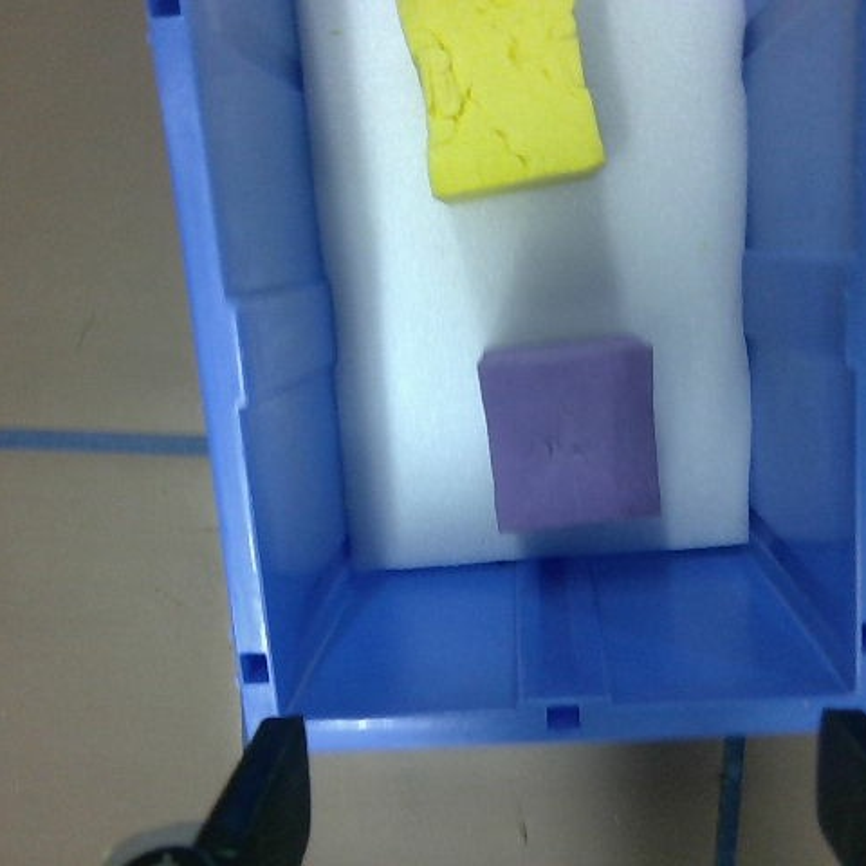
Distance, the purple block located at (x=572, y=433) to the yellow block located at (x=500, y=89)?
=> About 11.7 cm.
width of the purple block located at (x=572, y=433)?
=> About 5.7 cm.
